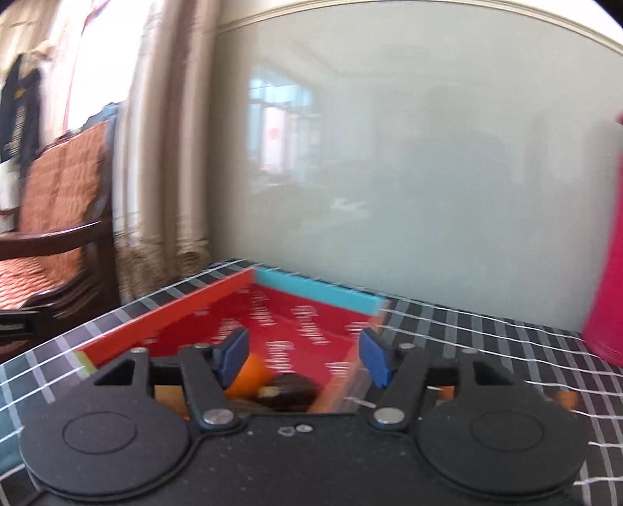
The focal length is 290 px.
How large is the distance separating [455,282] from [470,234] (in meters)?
0.082

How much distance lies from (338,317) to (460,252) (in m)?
0.247

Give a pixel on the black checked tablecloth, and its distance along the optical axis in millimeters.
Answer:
(487, 335), 334 millimeters

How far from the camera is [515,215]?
362mm

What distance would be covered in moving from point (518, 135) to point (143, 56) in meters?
0.712

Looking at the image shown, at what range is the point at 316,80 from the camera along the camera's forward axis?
45.3 centimetres

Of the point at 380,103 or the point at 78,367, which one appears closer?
the point at 78,367

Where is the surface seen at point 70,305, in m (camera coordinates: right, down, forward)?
(-0.576, 0.102, 0.533)

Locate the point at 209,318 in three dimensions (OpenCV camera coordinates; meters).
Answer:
(-0.103, 0.058, 0.295)

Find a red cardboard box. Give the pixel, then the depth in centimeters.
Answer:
[304, 323], 34.0 centimeters

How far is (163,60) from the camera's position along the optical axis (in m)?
0.429

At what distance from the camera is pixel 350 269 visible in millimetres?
516

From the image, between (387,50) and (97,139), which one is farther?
(97,139)

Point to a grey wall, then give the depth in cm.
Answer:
(409,156), 42.1 cm

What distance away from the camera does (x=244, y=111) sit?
1.757ft

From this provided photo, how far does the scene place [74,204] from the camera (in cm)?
62.4

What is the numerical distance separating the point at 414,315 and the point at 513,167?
279 mm

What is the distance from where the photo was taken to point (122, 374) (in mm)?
72

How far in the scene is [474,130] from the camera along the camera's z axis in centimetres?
36.1
